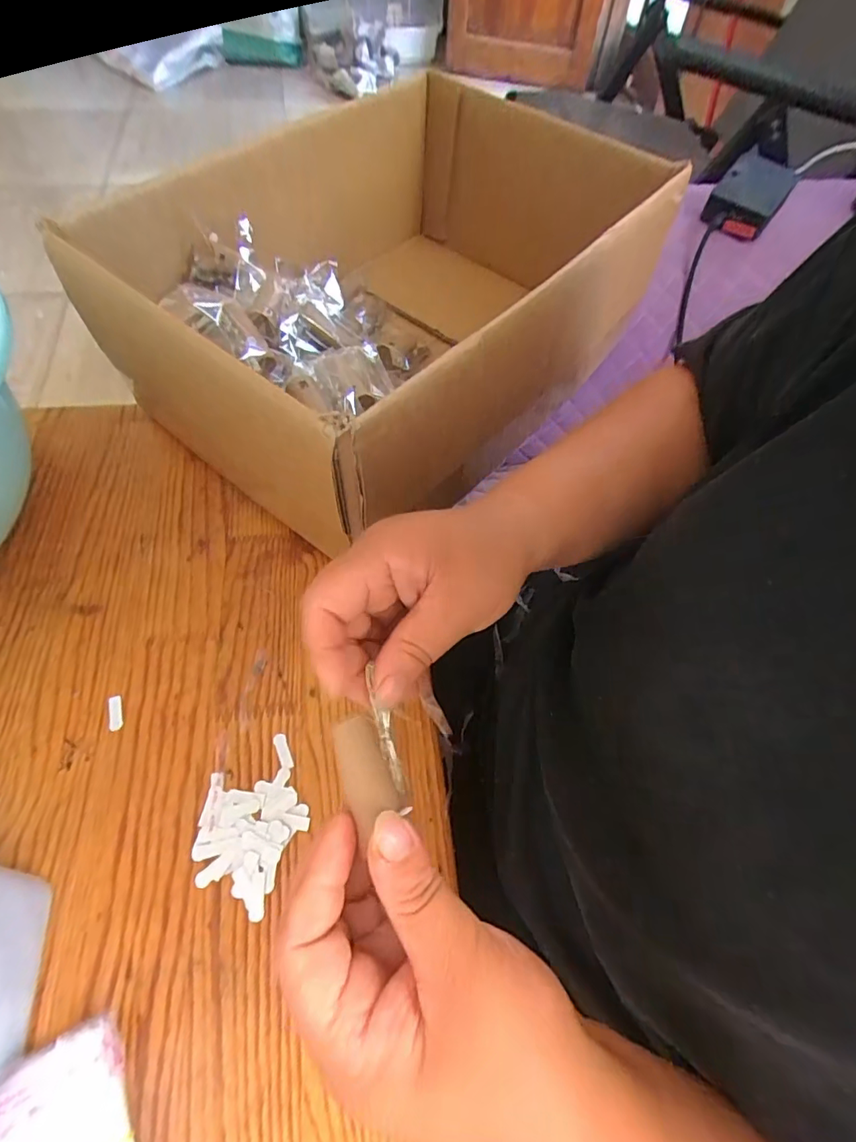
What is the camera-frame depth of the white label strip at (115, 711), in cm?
32.0
